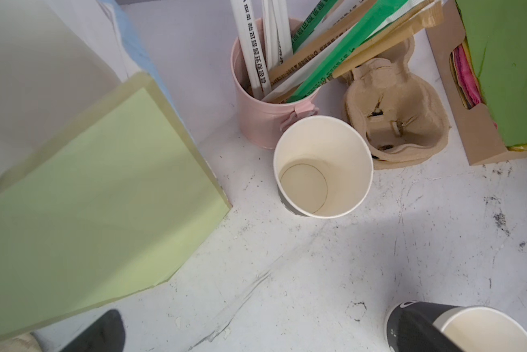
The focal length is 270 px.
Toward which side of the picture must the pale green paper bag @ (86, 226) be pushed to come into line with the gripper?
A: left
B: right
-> B
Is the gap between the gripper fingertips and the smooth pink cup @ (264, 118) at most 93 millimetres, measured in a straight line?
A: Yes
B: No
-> B
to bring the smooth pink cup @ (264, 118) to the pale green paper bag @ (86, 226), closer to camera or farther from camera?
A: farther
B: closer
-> B
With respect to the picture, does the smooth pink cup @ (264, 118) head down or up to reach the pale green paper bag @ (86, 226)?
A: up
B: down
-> B
